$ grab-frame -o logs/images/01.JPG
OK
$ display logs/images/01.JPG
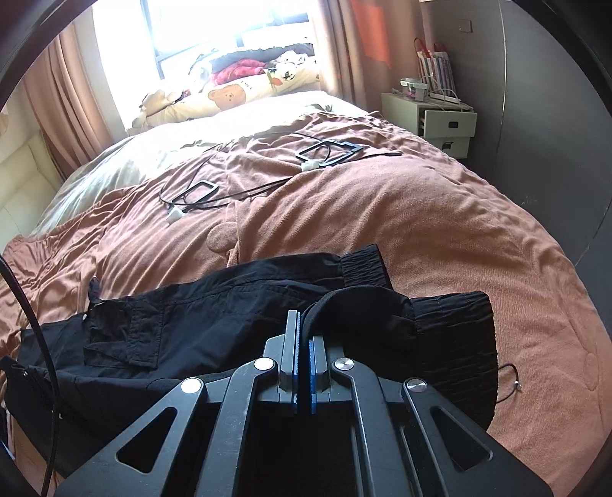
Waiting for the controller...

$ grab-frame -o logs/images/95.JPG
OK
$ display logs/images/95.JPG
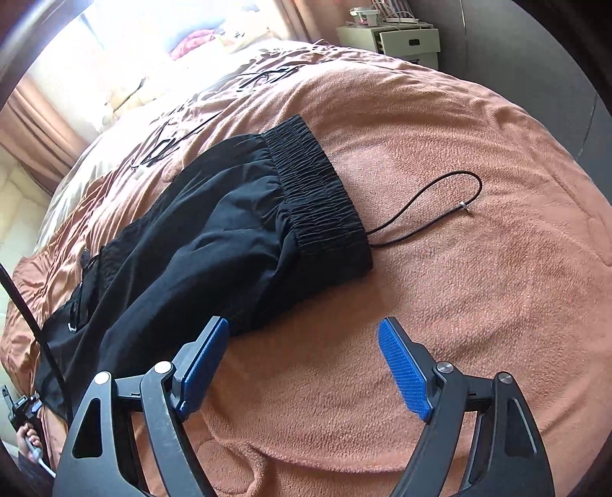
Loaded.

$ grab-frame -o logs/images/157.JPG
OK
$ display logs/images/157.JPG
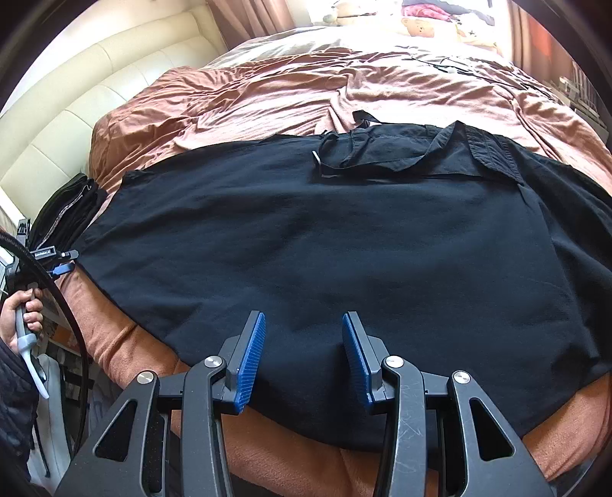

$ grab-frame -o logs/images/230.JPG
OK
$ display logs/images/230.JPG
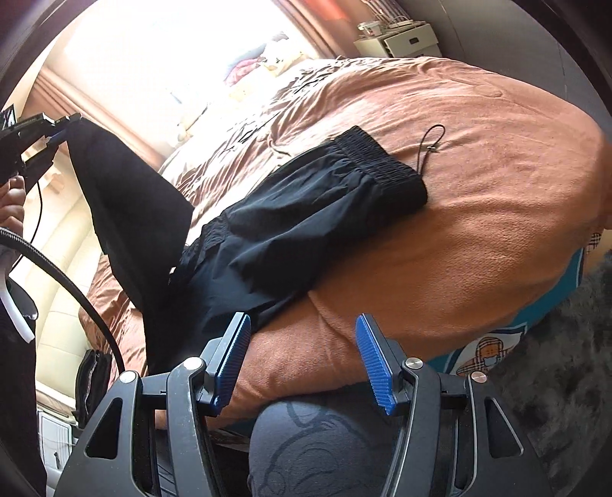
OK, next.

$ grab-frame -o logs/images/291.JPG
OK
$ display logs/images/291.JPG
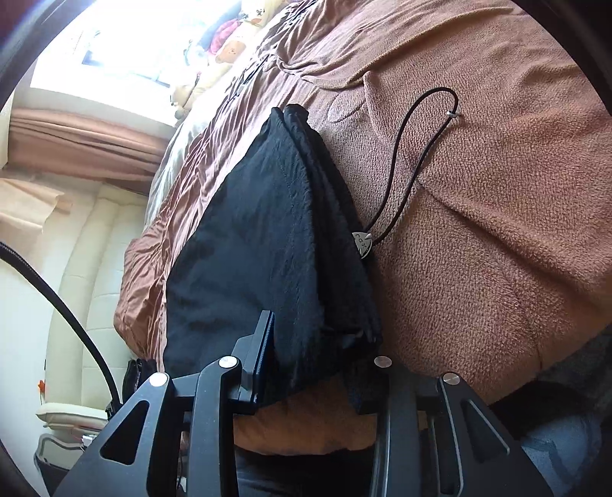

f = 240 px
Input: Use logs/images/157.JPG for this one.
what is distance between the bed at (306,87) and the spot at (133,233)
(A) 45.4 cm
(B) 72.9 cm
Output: A
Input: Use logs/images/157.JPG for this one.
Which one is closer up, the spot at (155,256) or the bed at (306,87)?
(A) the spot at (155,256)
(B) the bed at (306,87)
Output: A
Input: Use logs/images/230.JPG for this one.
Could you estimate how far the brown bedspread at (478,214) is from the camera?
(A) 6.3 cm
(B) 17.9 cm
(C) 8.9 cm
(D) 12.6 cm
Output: B
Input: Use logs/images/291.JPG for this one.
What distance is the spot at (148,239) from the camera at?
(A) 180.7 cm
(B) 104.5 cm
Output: B
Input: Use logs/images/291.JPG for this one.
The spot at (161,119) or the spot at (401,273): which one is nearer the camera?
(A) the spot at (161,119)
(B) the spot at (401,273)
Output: B
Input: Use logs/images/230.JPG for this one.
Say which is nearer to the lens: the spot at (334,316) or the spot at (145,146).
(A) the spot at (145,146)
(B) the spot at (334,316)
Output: B
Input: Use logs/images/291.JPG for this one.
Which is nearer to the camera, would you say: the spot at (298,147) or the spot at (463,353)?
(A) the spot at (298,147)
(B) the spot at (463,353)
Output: B
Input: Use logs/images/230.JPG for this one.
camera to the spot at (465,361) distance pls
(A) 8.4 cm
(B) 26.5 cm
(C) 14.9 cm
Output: B
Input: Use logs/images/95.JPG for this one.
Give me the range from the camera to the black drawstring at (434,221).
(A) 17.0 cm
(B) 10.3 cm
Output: A
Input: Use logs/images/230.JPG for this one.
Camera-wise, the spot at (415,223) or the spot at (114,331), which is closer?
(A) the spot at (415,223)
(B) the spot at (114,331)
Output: A
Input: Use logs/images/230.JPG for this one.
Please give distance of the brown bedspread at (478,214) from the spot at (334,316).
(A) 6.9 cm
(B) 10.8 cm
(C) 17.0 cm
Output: C
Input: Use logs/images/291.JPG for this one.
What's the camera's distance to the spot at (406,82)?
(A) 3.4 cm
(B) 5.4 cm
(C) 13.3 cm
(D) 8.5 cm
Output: C
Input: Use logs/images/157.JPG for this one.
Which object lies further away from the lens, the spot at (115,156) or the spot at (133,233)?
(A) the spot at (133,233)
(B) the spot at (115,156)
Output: B
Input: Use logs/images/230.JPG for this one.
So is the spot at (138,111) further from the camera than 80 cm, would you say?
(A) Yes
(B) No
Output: A
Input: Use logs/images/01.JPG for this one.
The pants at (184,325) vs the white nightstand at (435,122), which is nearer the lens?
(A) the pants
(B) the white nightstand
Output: A
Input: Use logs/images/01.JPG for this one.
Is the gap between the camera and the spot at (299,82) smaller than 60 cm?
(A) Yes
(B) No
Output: B
